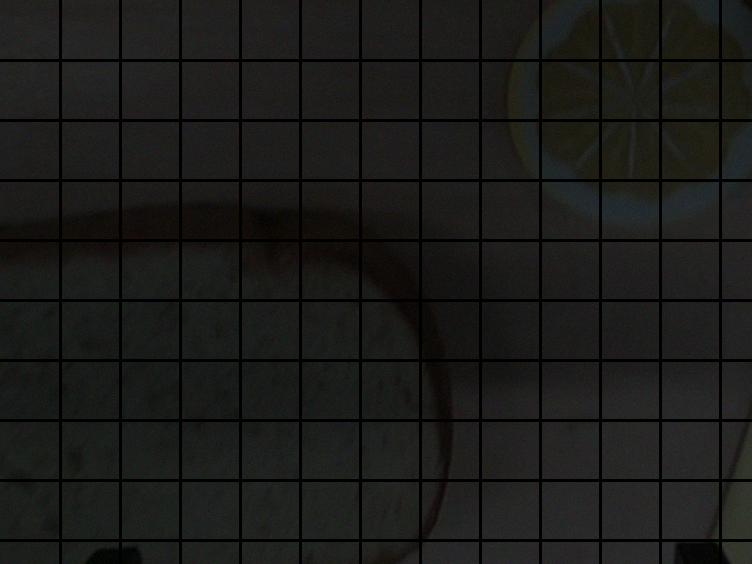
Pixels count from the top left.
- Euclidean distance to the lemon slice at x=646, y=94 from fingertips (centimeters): 11
